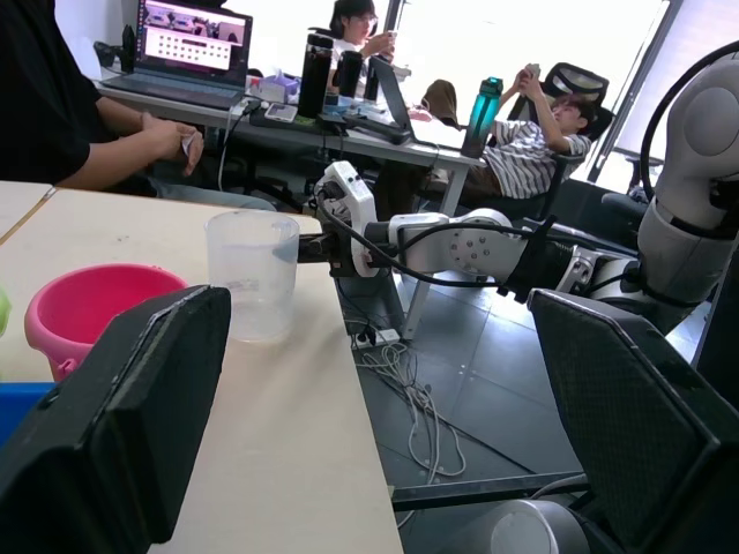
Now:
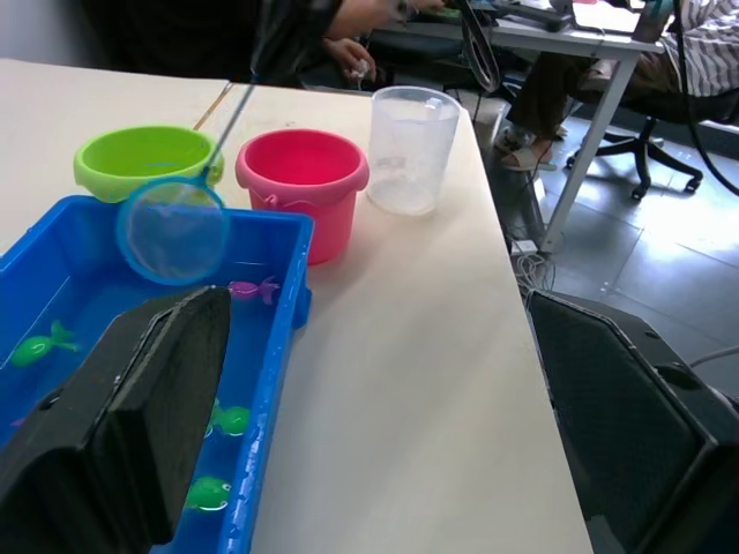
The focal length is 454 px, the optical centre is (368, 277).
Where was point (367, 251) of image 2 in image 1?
hidden
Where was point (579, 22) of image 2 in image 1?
[417, 137]
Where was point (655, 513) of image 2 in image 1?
on the gripper
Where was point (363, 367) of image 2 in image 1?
out of view
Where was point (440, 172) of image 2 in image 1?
[286, 299]
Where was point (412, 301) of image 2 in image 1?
[255, 460]
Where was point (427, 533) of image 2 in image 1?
out of view
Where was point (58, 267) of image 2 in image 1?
out of view
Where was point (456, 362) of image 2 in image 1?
[305, 539]
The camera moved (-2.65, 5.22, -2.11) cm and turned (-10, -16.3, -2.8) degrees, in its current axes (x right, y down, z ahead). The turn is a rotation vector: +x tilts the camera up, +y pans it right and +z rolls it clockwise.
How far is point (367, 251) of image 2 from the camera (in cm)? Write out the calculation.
Match in image 1: hidden, so can't triangulate
Estimated depth ≈ 43.2 cm
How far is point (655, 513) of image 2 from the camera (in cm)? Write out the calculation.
Match in image 1: it moves with the camera, so can't triangulate
Estimated depth ≈ 6.4 cm
